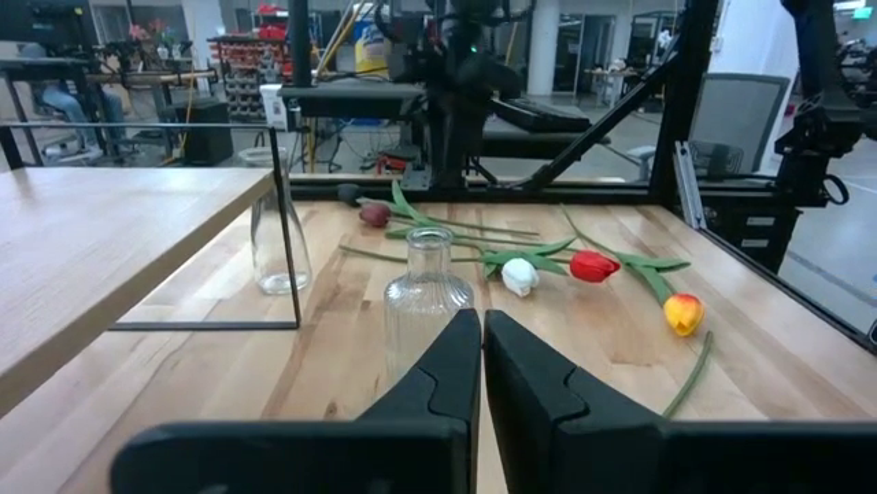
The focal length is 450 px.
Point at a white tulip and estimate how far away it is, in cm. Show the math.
Position in the image: (518, 272)
Edges: (506, 262), (531, 288)
Apparent size = √((531 - 506)² + (288 - 262)²) = 36 px
Real size ≈ 3.7 cm
Depth = focal length × real size / apparent size = 450 × 3.7 / 36 = 46.2 cm
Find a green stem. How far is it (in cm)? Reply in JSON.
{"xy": [683, 393], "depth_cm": 32.0}
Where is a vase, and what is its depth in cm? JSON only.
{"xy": [425, 297], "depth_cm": 26.7}
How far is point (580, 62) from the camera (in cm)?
341.5
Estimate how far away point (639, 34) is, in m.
3.328
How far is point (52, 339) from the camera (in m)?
0.141
